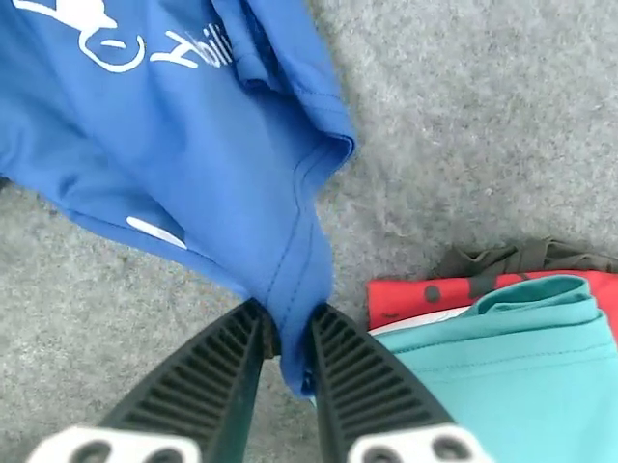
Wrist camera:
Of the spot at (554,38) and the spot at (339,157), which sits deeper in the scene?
The spot at (554,38).
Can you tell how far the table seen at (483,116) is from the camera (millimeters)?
252 mm.
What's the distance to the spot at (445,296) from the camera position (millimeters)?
233 mm.
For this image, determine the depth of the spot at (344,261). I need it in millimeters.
248 mm.
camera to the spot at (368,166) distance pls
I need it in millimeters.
245 mm.
